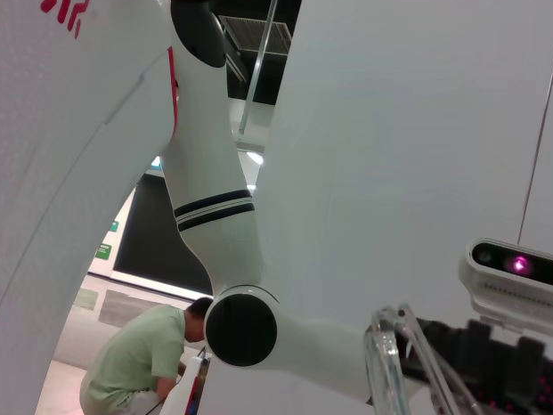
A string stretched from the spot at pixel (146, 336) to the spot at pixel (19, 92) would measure 206 cm.
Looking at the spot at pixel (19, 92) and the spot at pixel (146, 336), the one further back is the spot at pixel (146, 336).
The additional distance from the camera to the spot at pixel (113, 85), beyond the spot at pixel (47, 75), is 6 cm.
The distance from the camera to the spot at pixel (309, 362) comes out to 46 cm.
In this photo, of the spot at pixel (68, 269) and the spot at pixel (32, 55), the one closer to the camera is the spot at pixel (32, 55).
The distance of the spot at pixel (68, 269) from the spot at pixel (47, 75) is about 11 cm.
